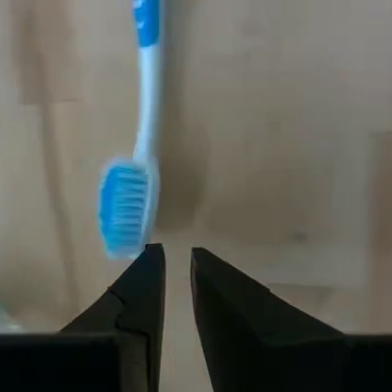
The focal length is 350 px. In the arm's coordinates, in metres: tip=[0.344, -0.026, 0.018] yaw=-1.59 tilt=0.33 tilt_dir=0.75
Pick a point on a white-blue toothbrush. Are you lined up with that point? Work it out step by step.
White-blue toothbrush: at (138, 142)
Where the gripper would land: (181, 253)
Offset right in the image ≈ -0.013 m
Offset up in the image ≈ 0.036 m
Image right, in the arm's axes = (cos(yaw), sin(yaw)) = (cos(-1.59), sin(-1.59)) = (-0.019, -1.000)
Image up, in the arm's axes = (-sin(yaw), cos(yaw)) = (1.000, -0.019)
Move = offset right × image right + offset up × image up = -0.013 × (-0.019, -1.000) + 0.036 × (1.000, -0.019) = (0.036, 0.012) m
New position = tip + move = (0.344, -0.026) + (0.036, 0.012) = (0.380, -0.014) m
Distance to move = √(0.036² + 0.012²) = 0.038 m
Lined up (within 0.02 m)? 0.038 ≥ 0.02, so no
